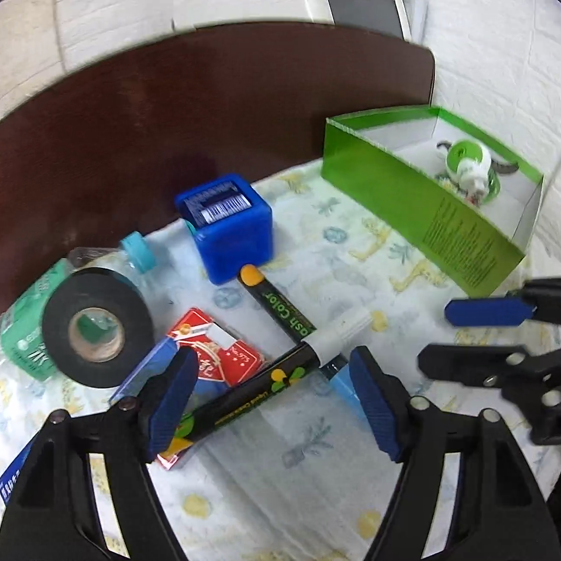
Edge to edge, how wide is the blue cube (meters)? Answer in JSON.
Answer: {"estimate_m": 0.052}
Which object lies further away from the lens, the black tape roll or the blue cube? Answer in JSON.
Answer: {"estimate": "blue cube"}
